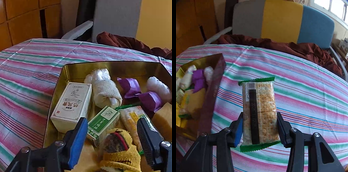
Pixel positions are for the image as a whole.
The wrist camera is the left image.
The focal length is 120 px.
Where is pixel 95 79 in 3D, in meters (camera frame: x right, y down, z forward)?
(0.022, -0.017, 0.289)

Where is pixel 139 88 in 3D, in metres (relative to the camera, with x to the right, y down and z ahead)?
(0.123, 0.007, 0.260)

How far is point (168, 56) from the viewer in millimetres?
416

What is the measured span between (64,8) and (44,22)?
0.383 metres

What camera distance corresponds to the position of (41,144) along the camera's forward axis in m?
0.207

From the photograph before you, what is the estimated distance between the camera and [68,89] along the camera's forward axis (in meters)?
0.241

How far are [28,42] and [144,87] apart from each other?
67.3 centimetres

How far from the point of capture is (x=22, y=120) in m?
0.253

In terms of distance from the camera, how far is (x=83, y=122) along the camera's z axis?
0.107 metres

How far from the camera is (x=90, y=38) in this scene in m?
1.015

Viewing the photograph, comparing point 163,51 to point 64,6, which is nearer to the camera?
point 163,51

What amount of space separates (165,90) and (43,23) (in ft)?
3.814

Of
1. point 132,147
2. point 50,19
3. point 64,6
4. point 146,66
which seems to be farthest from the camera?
point 64,6

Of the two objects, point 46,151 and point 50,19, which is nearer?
point 46,151

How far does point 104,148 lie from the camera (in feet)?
0.500

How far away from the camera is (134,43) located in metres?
0.536

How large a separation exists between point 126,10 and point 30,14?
79.9 centimetres
